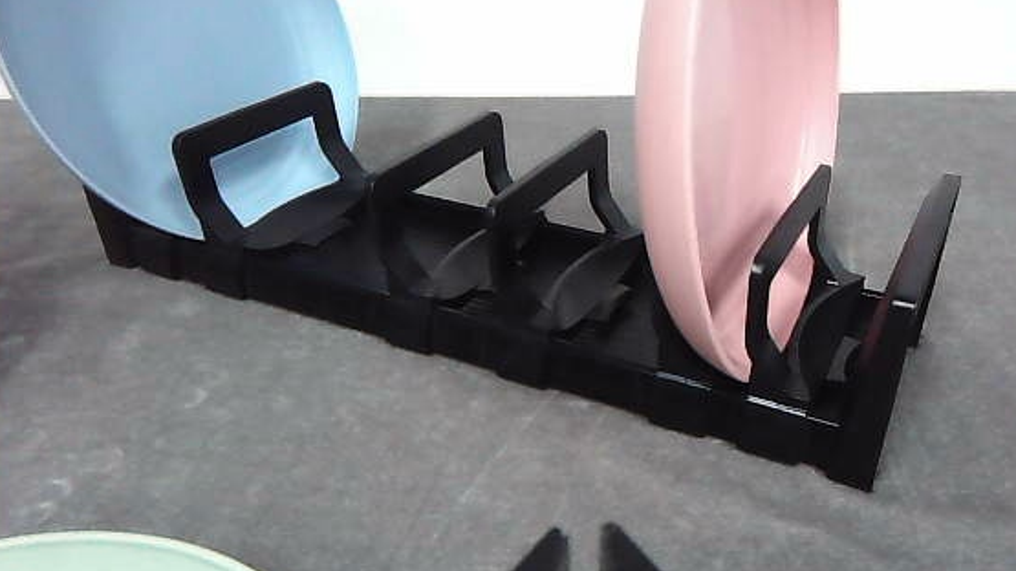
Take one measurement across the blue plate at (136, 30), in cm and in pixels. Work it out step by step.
True span ≈ 18.6 cm
Edge pixels: (6, 78), (356, 78)
Apparent span = 356 - 6 = 350 px
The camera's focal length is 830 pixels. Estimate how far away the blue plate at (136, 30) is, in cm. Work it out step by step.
Distance from the camera = focal length · true span / apparent span = 830 · 18.6 / 350 = 44.1 cm
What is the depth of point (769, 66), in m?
0.360
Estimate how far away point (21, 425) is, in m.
0.330
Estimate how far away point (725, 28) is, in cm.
32.4
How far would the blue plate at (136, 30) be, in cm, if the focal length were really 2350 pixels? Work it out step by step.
Distance from the camera = focal length · true span / apparent span = 2350 · 18.6 / 350 = 124.9 cm
